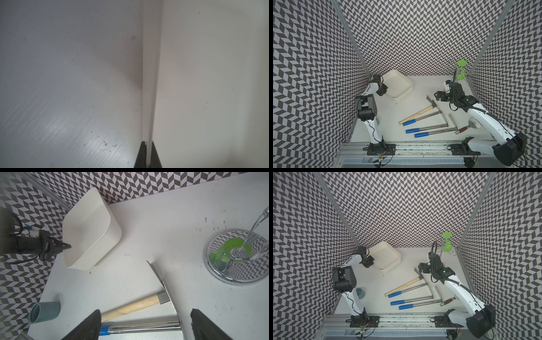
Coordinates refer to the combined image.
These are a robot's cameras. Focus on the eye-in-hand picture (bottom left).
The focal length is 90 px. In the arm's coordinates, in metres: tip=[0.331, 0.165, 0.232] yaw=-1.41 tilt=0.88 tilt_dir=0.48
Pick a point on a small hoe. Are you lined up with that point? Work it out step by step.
Small hoe: at (130, 306)
Spot straight below the gripper: (163, 301)
Gap right in the image ≈ -0.105 m
Gap up in the image ≈ -0.017 m
Image right, in the arm's axes = (cos(yaw), sin(yaw)) = (cos(-1.41), sin(-1.41)) = (0.160, -0.987)
Image up, in the arm's axes = (-sin(yaw), cos(yaw)) = (0.987, 0.160)
Move = gap right · image right + gap up · image up = -0.105 · (0.160, -0.987) + (-0.017) · (0.987, 0.160) = (-0.034, 0.101) m
New position = tip + move = (0.331, 0.165) + (-0.034, 0.101) = (0.297, 0.266) m
Distance to move = √((-0.034)² + 0.101²) = 0.107 m
Lined up (within 0.02 m)? 0.107 ≥ 0.02, so no
